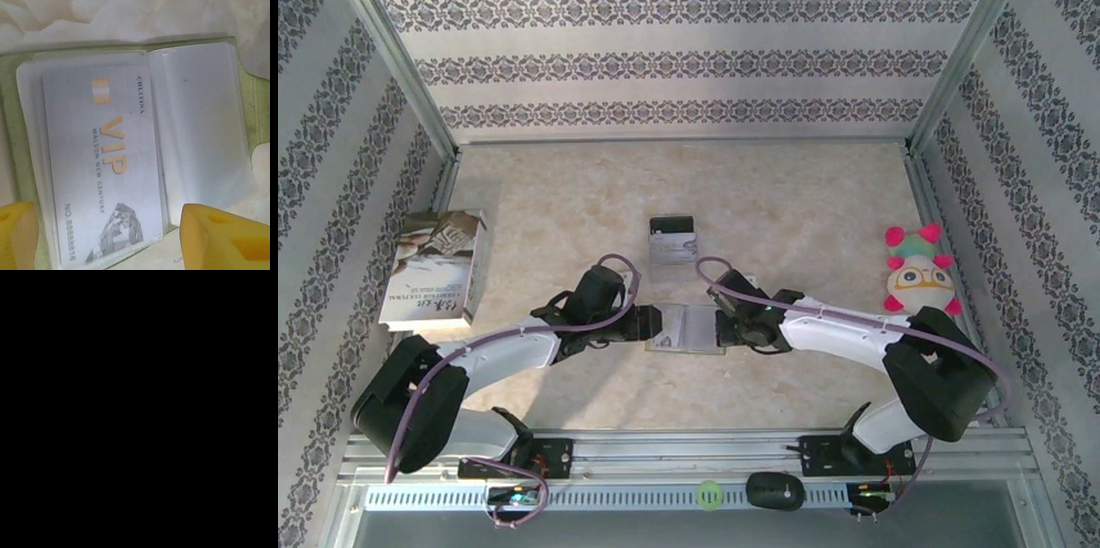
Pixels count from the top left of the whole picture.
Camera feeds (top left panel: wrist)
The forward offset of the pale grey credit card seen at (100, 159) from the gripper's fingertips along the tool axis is 0.047 m.
